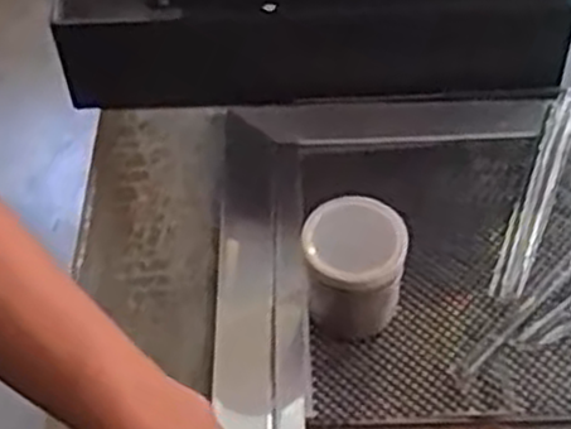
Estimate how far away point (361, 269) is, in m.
0.619
